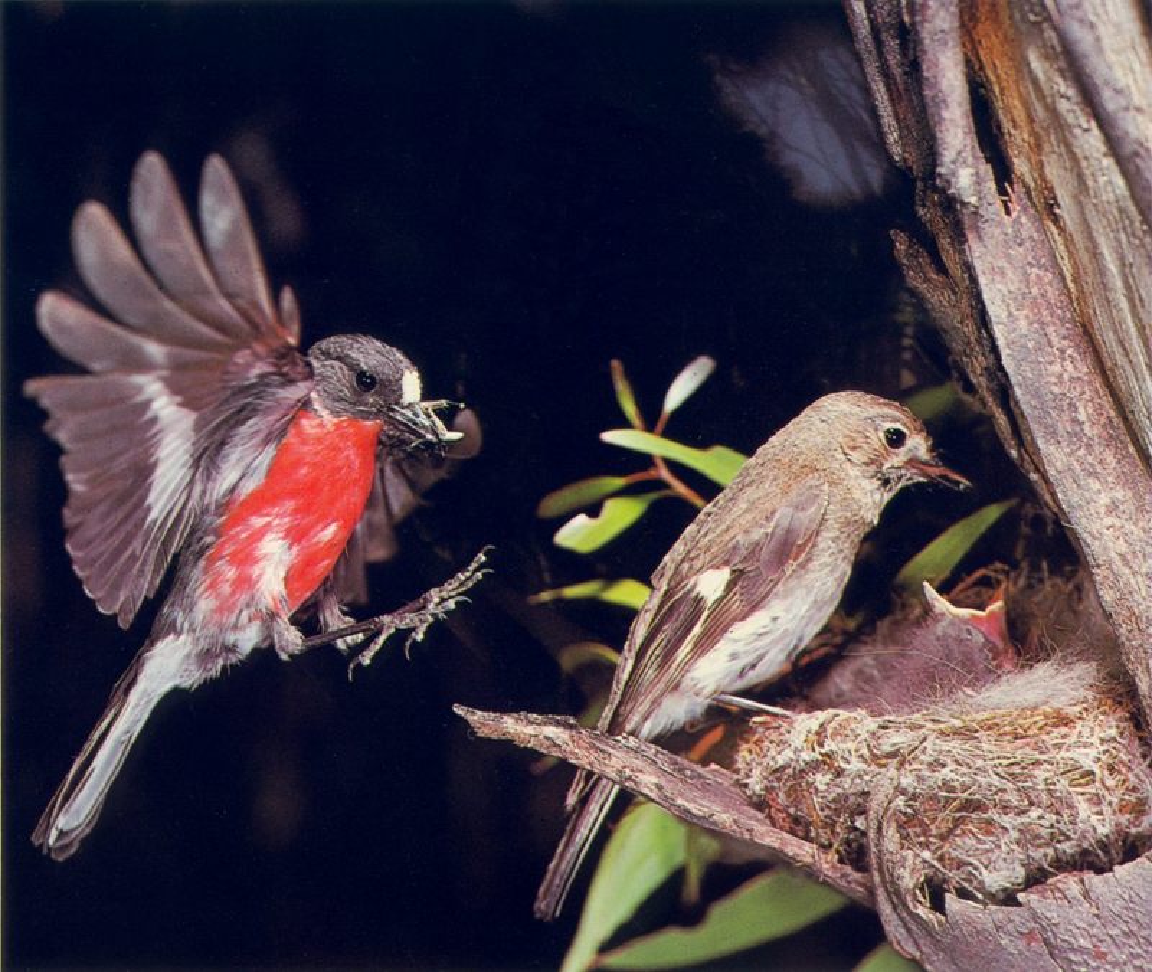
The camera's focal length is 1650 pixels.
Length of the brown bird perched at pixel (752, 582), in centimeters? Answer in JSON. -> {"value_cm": 12.2}
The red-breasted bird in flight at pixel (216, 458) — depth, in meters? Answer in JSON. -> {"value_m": 0.318}
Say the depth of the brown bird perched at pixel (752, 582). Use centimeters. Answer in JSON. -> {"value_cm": 32.5}
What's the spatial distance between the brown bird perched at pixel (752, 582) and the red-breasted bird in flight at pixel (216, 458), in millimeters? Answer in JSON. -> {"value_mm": 107}
